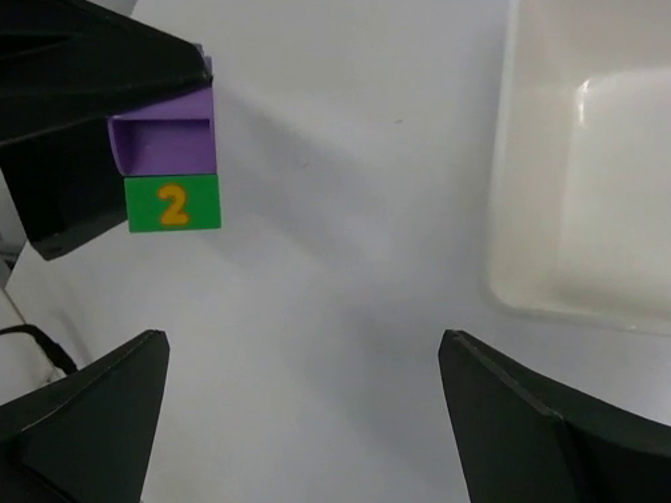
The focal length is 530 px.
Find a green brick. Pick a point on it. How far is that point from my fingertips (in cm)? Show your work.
Where the fingertips would meet: at (302, 342), depth ≈ 14.9 cm
Green brick: at (164, 203), depth ≈ 17.7 cm
Forward = object depth - fingertip depth = 17.7 - 14.9 = 2.8 cm
Right of the fingertips ≈ -4.7 cm
Down from the fingertips ≈ -4.3 cm
Straight-line distance = √(forward² + right² + down²) = √(2.8² + (-4.7)² + (-4.3)²) = 7.0 cm
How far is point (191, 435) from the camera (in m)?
0.400
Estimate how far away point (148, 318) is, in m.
0.442
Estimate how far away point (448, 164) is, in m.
0.316
